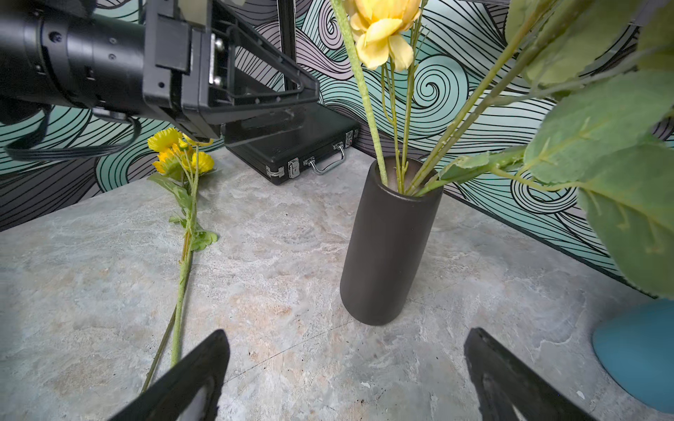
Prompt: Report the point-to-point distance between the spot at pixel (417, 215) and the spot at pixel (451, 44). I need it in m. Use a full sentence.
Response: The spot at pixel (417, 215) and the spot at pixel (451, 44) are 0.423 m apart.

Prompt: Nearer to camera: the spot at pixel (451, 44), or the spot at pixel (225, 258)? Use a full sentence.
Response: In the comparison between the spot at pixel (451, 44) and the spot at pixel (225, 258), the closer to the camera is the spot at pixel (225, 258).

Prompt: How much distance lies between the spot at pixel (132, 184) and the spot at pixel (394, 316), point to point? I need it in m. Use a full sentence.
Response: Going straight from the spot at pixel (132, 184) to the spot at pixel (394, 316) covers 0.580 m.

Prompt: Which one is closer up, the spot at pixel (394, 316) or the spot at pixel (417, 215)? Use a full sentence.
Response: Of the spot at pixel (394, 316) and the spot at pixel (417, 215), the one in front from the camera's view is the spot at pixel (417, 215).

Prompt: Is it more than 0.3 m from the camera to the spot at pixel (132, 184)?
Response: Yes

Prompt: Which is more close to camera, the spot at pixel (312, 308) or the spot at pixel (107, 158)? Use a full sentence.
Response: Of the spot at pixel (312, 308) and the spot at pixel (107, 158), the one in front from the camera's view is the spot at pixel (312, 308).

